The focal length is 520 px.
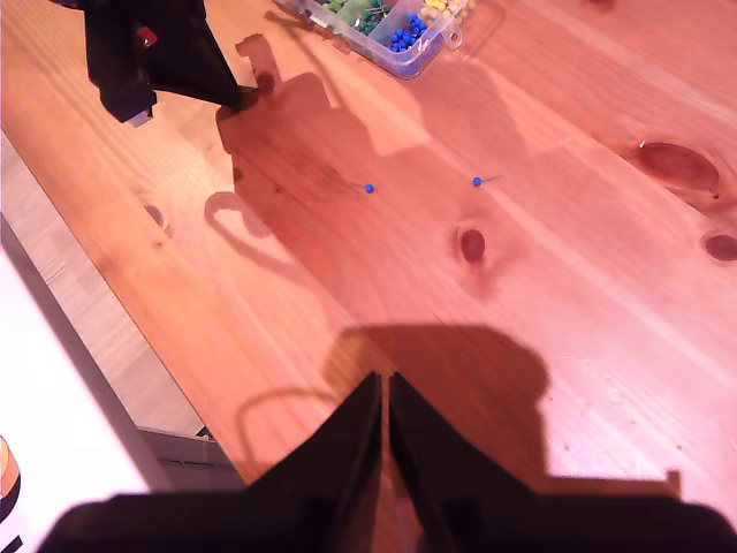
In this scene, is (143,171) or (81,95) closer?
(143,171)

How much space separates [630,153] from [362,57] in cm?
15.0

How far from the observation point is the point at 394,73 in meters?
0.279

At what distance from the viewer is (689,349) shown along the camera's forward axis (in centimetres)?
20.8

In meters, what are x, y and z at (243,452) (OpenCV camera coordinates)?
(-0.061, 0.080, 0.241)

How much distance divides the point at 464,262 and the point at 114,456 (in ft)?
0.628

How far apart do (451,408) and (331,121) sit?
163mm

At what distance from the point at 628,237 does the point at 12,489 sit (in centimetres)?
31.5

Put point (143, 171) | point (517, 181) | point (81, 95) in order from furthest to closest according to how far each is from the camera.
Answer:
point (81, 95) → point (143, 171) → point (517, 181)

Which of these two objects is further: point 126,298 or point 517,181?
point 126,298

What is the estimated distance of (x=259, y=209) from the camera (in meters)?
0.278

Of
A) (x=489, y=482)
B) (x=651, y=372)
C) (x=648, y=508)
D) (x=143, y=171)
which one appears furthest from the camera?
(x=143, y=171)

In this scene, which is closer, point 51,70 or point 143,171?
point 143,171

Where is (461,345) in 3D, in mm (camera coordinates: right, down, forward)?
(38, 29, 231)

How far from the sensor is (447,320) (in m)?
0.235

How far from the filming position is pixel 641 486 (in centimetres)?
19.8

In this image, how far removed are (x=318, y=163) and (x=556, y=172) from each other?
12.0cm

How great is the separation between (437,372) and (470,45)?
171 millimetres

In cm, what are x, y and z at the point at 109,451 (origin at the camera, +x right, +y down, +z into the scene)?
(-12.9, 8.3, 25.3)

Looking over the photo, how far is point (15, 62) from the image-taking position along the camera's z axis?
36.6cm

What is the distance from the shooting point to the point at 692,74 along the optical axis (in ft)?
0.787

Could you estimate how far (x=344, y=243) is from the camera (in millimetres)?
259

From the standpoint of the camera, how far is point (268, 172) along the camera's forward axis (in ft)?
0.930
